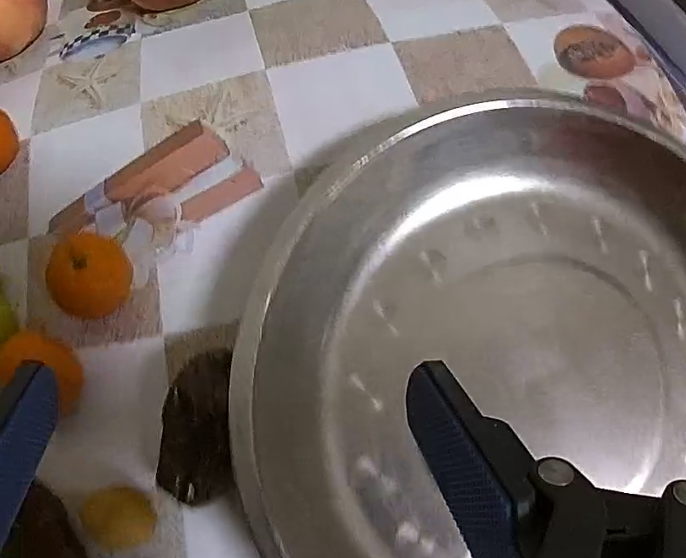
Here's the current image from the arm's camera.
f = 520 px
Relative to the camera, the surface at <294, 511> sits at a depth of 6.1 inches.
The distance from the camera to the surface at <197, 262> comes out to 8.4 inches.
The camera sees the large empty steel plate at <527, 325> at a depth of 7.9 inches.
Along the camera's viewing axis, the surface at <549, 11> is 10.2 inches out.
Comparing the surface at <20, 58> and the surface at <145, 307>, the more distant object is the surface at <20, 58>.
